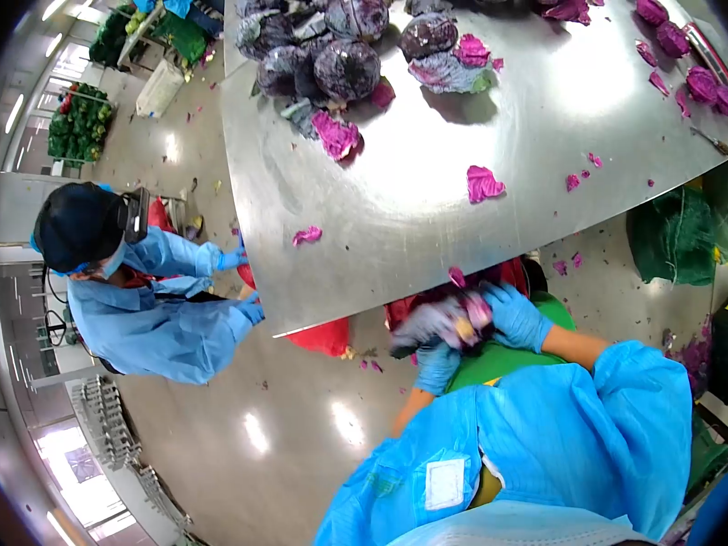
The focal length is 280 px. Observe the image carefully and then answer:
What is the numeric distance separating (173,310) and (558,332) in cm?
108.9

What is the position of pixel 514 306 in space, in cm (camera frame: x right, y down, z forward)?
(27.1, 6.1, 45.0)

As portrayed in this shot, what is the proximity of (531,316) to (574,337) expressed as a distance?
3.62 inches

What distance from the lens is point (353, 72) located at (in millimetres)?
374

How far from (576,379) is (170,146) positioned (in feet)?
9.738

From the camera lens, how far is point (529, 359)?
1.341 ft

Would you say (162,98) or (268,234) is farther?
(162,98)

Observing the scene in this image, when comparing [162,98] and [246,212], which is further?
[162,98]

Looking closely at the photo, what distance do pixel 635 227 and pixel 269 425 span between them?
248.6 centimetres

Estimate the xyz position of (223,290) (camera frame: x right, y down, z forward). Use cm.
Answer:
(-92.7, 11.5, 168.7)

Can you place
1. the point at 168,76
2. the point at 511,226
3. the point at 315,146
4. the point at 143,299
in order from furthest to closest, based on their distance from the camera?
the point at 168,76, the point at 143,299, the point at 315,146, the point at 511,226

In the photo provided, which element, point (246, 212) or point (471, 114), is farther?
point (246, 212)

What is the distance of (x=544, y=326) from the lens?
399mm

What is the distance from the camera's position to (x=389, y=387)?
1.336 meters

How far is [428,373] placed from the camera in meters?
0.480

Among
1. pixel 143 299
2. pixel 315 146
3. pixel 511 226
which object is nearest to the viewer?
pixel 511 226

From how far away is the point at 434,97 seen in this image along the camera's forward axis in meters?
0.419

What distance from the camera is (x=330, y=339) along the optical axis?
4.053ft

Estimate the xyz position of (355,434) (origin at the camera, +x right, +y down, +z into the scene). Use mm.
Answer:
(-55, 936, 1434)

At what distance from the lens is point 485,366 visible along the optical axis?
0.462m

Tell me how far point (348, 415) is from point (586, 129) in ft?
5.300

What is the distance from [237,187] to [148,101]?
2.665 meters

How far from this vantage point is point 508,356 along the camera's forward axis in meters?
0.443
